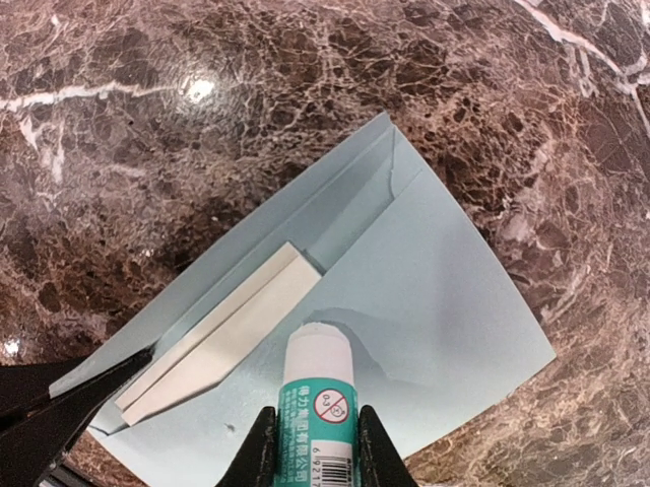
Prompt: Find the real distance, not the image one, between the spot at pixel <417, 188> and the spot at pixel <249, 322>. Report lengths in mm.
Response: 77 millimeters

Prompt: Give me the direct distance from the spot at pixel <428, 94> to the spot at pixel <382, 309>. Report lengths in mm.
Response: 78 millimeters

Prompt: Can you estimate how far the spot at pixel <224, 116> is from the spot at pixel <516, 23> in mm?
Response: 118 millimeters

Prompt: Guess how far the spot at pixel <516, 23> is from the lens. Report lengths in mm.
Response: 100 millimeters

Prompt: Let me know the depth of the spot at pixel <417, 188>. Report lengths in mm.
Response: 115 millimeters

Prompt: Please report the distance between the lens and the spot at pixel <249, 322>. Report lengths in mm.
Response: 125 millimeters

